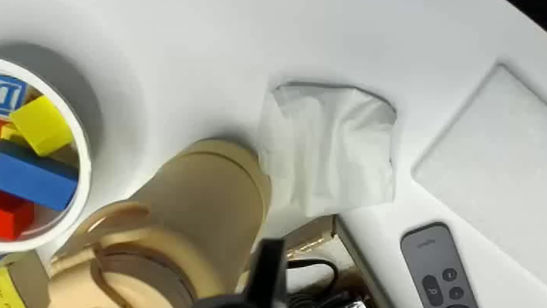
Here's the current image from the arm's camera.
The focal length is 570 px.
how about the table at (177,0), is it farther than 90 cm from the camera
Answer: Nope.
What distance is the spot at (378,169) from the camera at?
Answer: Approximately 48.0 cm.
Please tell me the depth of the spot at (284,60) as seen from the camera.
Answer: Approximately 46.9 cm.
Work out how far the spot at (302,243) is from the camera's viewpoint.
Answer: Approximately 50.3 cm.
What distance is the spot at (343,181) from the camera at?
Answer: Approximately 48.7 cm.
From this vantage point, how far off is the spot at (128,129)?
Answer: Approximately 50.3 cm.
